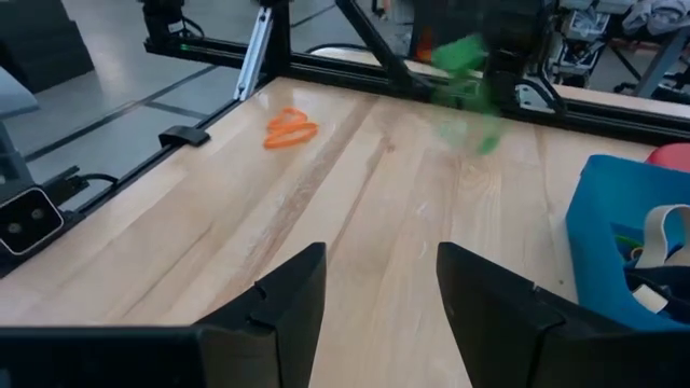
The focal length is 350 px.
The bin located at (604,233): how far in front of the fingers, along the direction the hand points, in meters? Just the number.
Answer:
0.130
L/R offset to the bin located at (604,233) from the tips, in meters?
Answer:
right by 0.176
